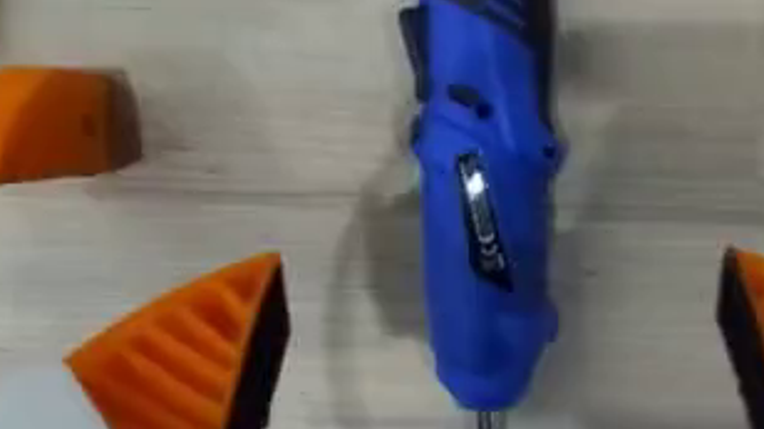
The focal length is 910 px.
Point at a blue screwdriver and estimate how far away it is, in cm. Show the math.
Pixel: (479, 120)
Opposite edges: (414, 158), (563, 147)
Apparent size = sqrt((563 - 414)**2 + (158 - 147)**2) = 149 px
Physical size ~ 5.4 cm
Distance from the camera = focal length * physical size / apparent size = 910 * 5.4 / 149 = 33.0 cm
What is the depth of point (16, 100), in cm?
29.2
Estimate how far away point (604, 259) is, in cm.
36.3
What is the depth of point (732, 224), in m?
0.360
